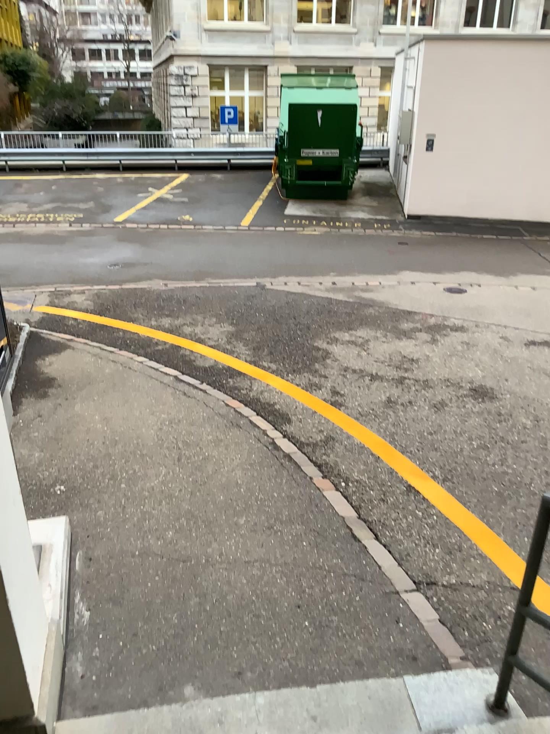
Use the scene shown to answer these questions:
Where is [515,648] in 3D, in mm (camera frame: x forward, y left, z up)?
(2127, -844, -1007)

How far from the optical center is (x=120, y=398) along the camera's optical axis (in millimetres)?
4789

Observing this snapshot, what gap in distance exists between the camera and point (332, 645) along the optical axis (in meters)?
2.64

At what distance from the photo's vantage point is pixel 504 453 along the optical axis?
419 centimetres

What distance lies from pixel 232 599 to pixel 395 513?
3.77ft

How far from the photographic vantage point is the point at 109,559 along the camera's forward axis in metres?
3.11

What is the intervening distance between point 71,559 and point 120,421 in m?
1.50

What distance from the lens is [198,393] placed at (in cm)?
492

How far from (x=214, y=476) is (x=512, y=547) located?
5.83 ft

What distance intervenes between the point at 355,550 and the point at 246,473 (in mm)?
947

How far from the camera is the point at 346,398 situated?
4906 millimetres

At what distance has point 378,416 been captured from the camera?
15.3ft

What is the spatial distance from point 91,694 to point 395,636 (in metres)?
1.29

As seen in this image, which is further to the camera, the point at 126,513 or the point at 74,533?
the point at 126,513

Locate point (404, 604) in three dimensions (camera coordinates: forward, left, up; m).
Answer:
(2.87, -0.61, -1.16)

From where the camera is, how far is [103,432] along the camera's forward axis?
4.29 meters

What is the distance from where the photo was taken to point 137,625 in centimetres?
273

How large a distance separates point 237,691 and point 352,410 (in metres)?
2.60

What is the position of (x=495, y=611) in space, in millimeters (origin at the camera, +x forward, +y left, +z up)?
(2850, -1037, -1176)
